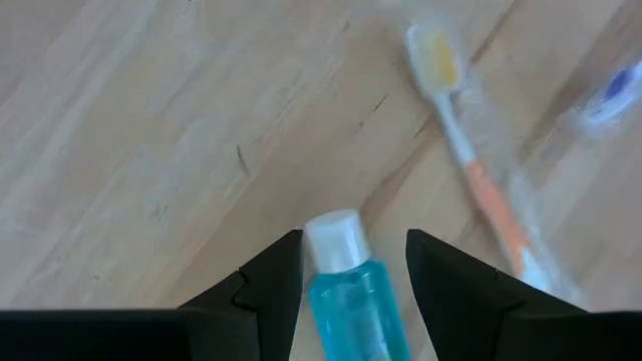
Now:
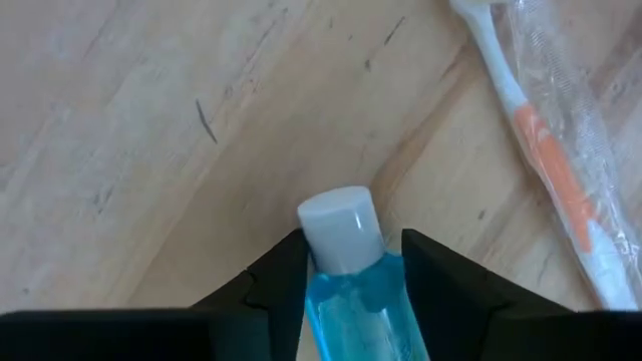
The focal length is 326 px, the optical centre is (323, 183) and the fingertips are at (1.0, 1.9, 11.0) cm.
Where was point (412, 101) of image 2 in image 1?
[392, 152]
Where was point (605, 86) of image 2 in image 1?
[531, 152]
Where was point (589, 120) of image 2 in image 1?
[520, 174]
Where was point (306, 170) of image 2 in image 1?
[313, 197]
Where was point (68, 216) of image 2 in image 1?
[135, 222]
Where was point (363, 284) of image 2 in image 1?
[354, 282]
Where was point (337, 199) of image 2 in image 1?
[335, 217]
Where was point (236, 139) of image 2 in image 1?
[263, 173]
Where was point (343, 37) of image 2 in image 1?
[344, 104]
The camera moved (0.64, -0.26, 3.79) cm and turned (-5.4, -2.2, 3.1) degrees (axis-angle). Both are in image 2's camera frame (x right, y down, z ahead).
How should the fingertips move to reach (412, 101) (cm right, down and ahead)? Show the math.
Match in image 1: (392, 152)
Lens distortion: small
With the camera's turn undone = (392, 152) rotated by (5.4, 2.2, -3.1) degrees = (404, 116)
Disparity in y = 116 − 101 = 15 px
Pixels from centre = 116 − 183 = -67 px
Depth = (focal length × move down − pixels from centre × move ahead) ÷ disparity = (326 × (-0.26) − (-67) × 3.79) ÷ 15 = (-84.76 − (-253.93)) ÷ 15 = 169.17 ÷ 15 = 11.3 cm
Right of the camera = (x − centre x) × depth ÷ focal length = (412 − 323) × 11.3 ÷ 326 = 3.1 cm
Down from the camera = (y − centre y) × depth ÷ focal length = (101 − 183) × 11.3 ÷ 326 = -2.8 cm
From the fingertips = (right, down, depth) − fingertips = (3.1, -2.8, 11.3) − (1.0, 1.9, 11.0) = (2.1, -4.7, 0.3) cm
Would the fingertips close on that exact spot? no
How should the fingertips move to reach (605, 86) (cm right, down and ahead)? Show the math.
Match in image 1: (531, 152)
Lens distortion: small
With the camera's turn undone = (531, 152) rotated by (5.4, 2.2, -3.1) degrees = (550, 107)
Disparity in x = 550 − 605 = -55 px
Pixels from centre = 550 − 323 = 227 px
Depth = (focal length × move right − pixels from centre × move ahead) ÷ disparity = (326 × 0.64 − 227 × 3.79) ÷ (-55) = (208.64 − 860.33) ÷ (-55) = -651.69 ÷ (-55) = 11.8 cm
Right of the camera = (x − centre x) × depth ÷ focal length = (605 − 323) × 11.8 ÷ 326 = 10.2 cm
Down from the camera = (y − centre y) × depth ÷ focal length = (86 − 183) × 11.8 ÷ 326 = -3.5 cm
From the fingertips = (right, down, depth) − fingertips = (10.2, -3.5, 11.8) − (1.0, 1.9, 11.0) = (9.2, -5.4, 0.8) cm
Would the fingertips close on that exact spot? no
